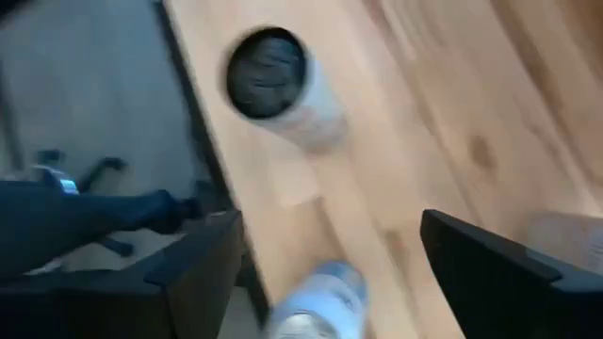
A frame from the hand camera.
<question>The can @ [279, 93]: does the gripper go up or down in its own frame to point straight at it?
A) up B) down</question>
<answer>A) up</answer>
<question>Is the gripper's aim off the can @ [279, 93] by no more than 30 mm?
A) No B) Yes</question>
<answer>A) No</answer>
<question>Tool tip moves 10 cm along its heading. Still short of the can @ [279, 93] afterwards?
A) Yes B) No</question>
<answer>B) No</answer>
